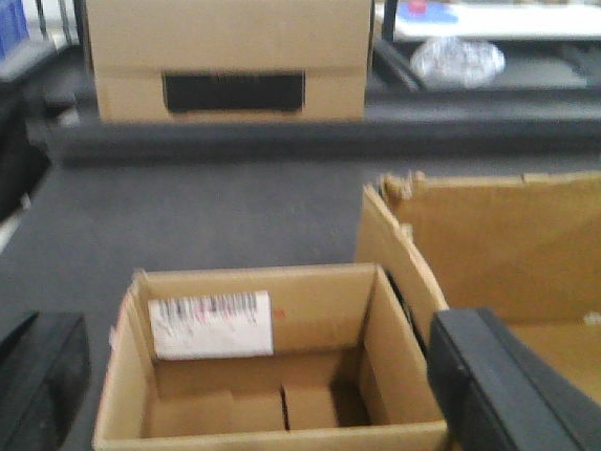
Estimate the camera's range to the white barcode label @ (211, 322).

It's about 42.0 cm away.

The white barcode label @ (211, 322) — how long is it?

About 9.7 cm.

